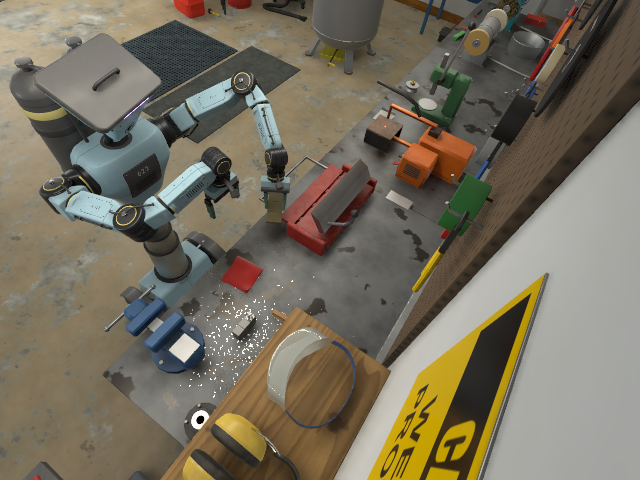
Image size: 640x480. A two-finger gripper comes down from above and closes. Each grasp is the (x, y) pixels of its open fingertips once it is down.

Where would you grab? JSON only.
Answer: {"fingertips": [[226, 458], [254, 417]]}

